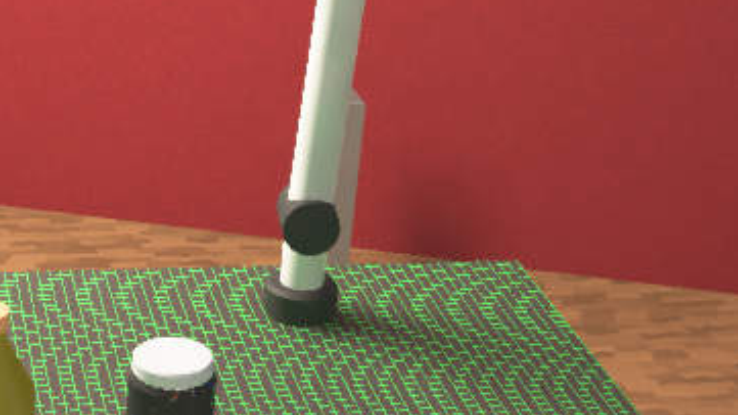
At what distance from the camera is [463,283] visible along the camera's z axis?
178.6 centimetres

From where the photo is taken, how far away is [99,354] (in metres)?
1.55

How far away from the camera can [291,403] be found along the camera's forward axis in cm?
150.7

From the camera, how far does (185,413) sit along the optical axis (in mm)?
1346
